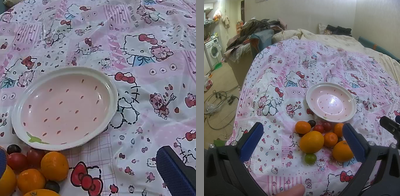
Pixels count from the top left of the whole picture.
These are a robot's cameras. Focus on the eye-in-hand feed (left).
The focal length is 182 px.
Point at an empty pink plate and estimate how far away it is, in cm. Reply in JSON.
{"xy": [106, 83], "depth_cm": 34.3}
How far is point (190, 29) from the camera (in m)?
0.394
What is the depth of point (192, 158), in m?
0.204
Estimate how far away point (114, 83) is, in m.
0.344
